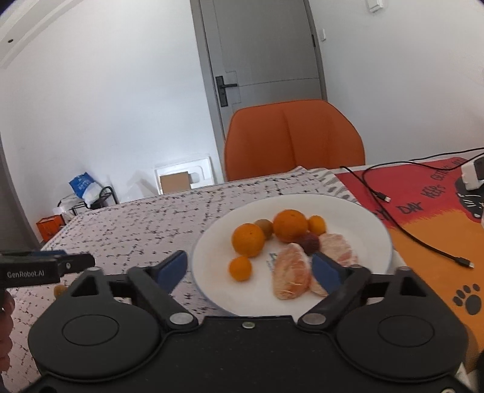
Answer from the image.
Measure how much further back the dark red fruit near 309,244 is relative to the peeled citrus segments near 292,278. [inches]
1.5 inches.

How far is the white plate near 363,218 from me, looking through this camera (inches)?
9.4 inches.

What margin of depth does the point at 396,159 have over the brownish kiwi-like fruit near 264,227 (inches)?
24.0 inches.

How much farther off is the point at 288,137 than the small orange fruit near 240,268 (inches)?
20.9 inches.

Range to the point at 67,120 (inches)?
58.2 inches.

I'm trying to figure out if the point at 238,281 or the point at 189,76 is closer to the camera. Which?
The point at 238,281.

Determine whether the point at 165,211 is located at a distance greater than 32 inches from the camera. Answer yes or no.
No.

